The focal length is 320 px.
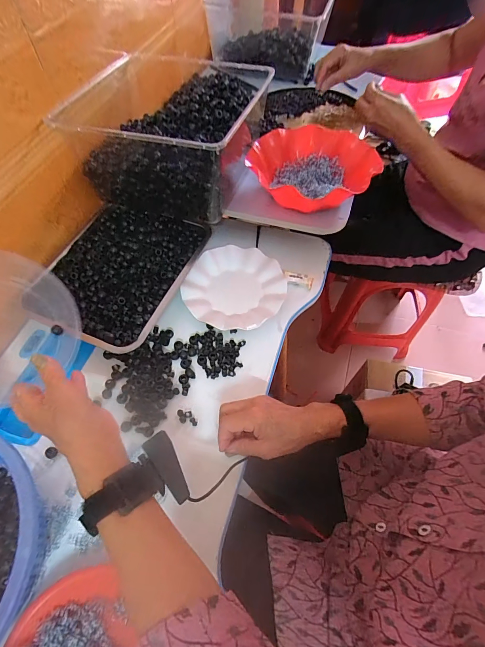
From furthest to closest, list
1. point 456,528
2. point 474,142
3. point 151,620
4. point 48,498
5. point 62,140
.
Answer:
1. point 474,142
2. point 62,140
3. point 48,498
4. point 456,528
5. point 151,620

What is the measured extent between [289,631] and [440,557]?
23.8cm

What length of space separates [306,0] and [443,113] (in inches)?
60.67

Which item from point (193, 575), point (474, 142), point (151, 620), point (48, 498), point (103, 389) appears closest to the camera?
point (151, 620)

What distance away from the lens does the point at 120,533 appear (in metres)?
0.248

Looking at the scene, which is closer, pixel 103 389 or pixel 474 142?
pixel 103 389

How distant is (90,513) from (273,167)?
0.631m

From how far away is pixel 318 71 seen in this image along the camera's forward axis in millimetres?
818

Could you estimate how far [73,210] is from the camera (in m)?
0.599

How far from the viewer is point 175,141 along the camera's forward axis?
45.3 cm

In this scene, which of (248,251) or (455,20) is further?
(455,20)

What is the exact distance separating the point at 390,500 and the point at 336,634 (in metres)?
0.173

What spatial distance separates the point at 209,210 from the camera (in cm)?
55.8

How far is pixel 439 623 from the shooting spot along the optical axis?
236mm

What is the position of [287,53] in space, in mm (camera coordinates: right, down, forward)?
(116, -711, 904)

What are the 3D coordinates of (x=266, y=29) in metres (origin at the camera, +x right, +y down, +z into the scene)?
(0.060, -0.779, 0.911)

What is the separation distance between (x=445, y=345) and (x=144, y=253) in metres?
1.256

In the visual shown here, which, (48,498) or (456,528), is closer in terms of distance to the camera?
(456,528)

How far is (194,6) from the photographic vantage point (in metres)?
0.828

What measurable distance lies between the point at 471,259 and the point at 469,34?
0.583 meters

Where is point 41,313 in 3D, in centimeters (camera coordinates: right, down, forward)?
(-32.5, -1.3, 49.5)

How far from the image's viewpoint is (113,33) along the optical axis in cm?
64.3

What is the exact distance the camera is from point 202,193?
1.762 ft
